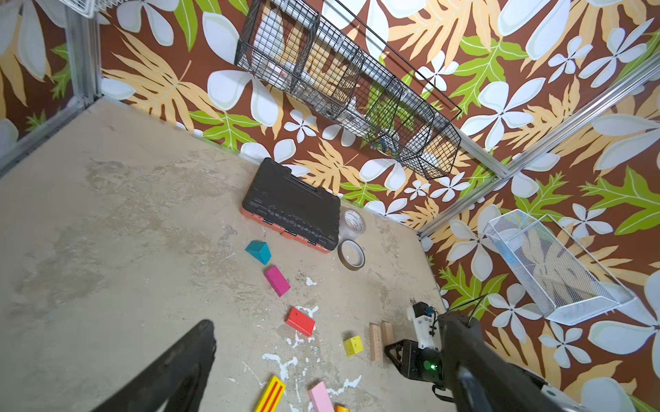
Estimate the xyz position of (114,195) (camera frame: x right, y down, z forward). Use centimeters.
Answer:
(-41.1, -1.4, 44.4)

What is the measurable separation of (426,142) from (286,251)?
1.703 feet

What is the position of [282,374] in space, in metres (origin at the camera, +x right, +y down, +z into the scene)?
(-0.085, 0.295, 0.428)

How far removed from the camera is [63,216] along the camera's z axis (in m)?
0.384

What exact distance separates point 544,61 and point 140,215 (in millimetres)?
1001

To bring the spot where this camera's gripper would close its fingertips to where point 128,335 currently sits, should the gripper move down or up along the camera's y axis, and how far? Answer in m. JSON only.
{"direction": "down", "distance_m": 0.134}

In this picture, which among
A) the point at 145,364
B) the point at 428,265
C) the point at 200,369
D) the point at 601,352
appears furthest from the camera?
the point at 428,265

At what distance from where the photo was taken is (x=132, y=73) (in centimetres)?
55.9

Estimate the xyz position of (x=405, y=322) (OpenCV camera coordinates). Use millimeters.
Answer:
(224, 324, 675)

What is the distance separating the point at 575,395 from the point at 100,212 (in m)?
1.090

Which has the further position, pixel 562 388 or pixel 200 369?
pixel 562 388

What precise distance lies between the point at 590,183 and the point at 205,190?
3.397 feet

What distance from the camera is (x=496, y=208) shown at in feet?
2.787

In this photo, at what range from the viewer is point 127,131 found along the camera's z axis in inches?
21.13

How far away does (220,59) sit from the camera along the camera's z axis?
55.1cm

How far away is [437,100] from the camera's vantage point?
2.119 feet

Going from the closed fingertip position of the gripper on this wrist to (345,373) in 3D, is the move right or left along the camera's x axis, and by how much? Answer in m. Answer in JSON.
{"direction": "right", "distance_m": 0.037}

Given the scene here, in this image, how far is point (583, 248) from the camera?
24.36 inches

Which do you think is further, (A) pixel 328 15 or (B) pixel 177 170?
(B) pixel 177 170

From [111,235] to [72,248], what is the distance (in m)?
0.048

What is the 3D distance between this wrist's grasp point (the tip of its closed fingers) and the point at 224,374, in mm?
395

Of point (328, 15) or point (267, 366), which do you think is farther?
point (328, 15)

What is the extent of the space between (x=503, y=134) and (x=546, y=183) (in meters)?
0.198

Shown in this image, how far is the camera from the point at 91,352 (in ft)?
1.039

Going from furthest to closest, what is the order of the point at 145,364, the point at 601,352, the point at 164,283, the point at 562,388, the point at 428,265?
the point at 428,265
the point at 562,388
the point at 601,352
the point at 164,283
the point at 145,364

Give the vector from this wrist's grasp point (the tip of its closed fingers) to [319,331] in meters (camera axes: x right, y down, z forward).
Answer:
(-0.019, 0.214, 0.419)

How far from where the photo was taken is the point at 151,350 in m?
0.350
